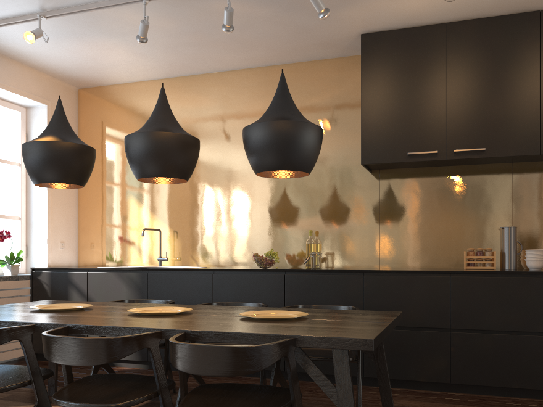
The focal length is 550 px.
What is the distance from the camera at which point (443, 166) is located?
15.3 ft

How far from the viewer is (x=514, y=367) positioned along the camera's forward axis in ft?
12.2

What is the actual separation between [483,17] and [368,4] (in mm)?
930

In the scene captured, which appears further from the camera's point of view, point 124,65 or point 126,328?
point 124,65

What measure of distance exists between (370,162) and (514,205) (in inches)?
48.9

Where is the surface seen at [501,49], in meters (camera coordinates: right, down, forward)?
(1.70, -1.13, 4.17)

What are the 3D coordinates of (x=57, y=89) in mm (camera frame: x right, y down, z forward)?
(-2182, -1150, 5691)

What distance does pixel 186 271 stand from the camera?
4.63 m

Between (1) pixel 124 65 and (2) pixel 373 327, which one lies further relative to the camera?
(1) pixel 124 65

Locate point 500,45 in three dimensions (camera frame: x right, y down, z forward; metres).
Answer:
(1.70, -1.17, 4.17)

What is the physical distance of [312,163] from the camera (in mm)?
2753

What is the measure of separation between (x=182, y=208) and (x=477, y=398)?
10.5 feet

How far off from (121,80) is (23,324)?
12.0ft

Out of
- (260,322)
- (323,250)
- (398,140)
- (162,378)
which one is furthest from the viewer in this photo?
(323,250)

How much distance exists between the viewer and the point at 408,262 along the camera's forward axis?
470 centimetres

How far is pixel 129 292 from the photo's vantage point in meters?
4.77

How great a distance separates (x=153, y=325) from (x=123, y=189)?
137 inches

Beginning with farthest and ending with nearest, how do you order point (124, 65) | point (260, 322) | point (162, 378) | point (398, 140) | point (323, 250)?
point (124, 65) > point (323, 250) > point (398, 140) > point (260, 322) > point (162, 378)

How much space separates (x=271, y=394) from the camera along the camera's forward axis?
2.24 m

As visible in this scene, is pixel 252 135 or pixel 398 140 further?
pixel 398 140

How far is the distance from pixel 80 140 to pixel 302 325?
1763mm

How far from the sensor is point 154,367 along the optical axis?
228 cm

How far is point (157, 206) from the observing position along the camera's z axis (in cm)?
556
